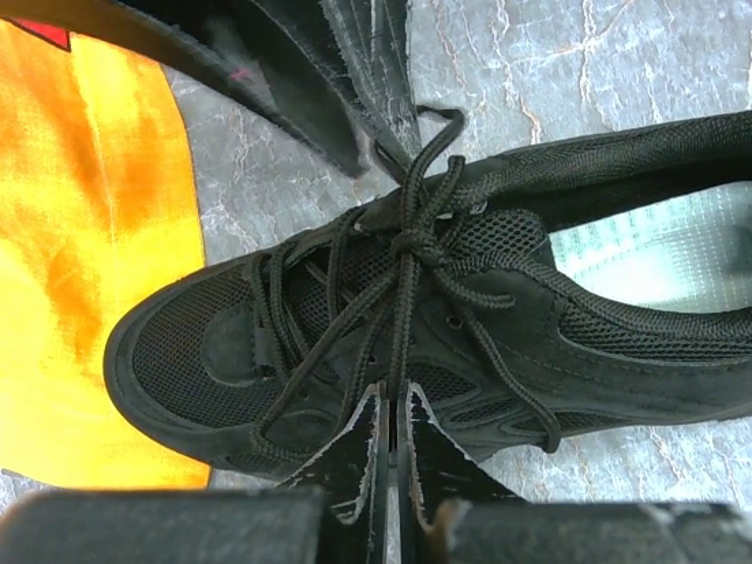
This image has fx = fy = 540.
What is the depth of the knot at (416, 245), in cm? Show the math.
Actual size ~ 1.3 cm
Edge pixels: (392, 239), (446, 254)
Size in the image = sqrt((446 - 392)**2 + (254 - 239)**2) = 56 px
Depth = focal length * actual size / size in the image = 540 * 1.3 / 56 = 12.5 cm
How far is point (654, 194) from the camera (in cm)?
17.7
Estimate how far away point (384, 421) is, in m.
0.12
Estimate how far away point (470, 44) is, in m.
0.27
